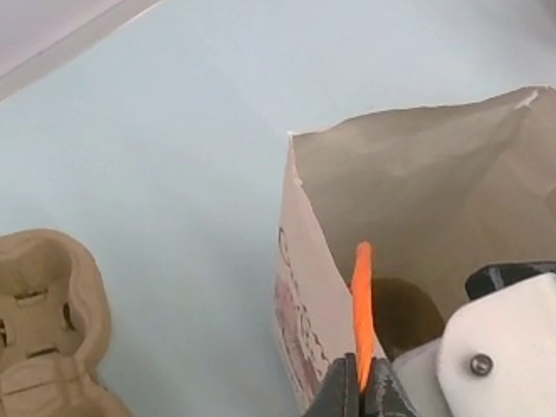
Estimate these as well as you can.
| camera-to-pixel <378, 214> distance | 355 mm |
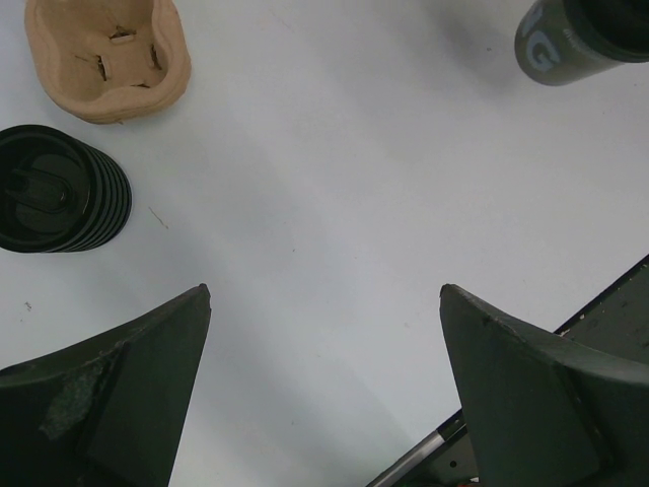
| camera-to-pixel <39, 426> distance | 62 mm |
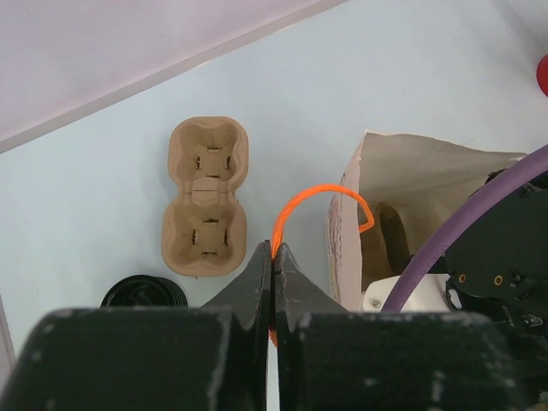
| camera-to-pixel <341, 26> distance | 554 mm |
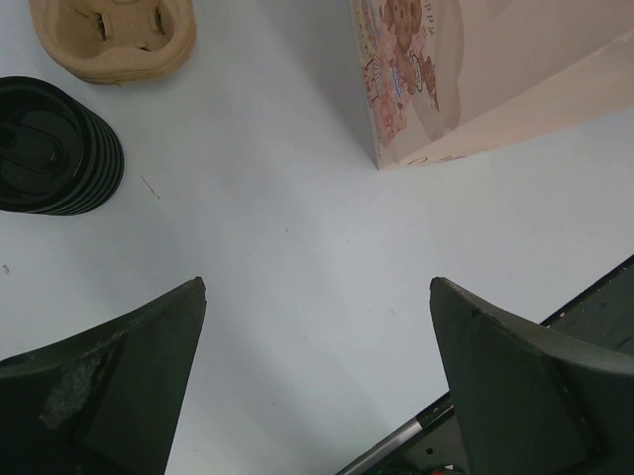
| camera-to-pixel <329, 195> distance | 352 mm |
